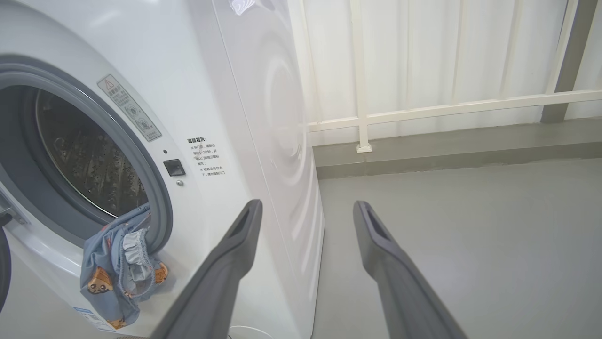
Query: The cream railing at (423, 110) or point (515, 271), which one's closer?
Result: point (515, 271)
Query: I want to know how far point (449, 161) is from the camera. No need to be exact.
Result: 98 cm
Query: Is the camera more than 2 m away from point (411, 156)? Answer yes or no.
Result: no
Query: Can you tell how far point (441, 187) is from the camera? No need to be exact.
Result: 89 cm
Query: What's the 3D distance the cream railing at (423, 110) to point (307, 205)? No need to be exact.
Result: 80 cm
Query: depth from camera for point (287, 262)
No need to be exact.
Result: 38 cm
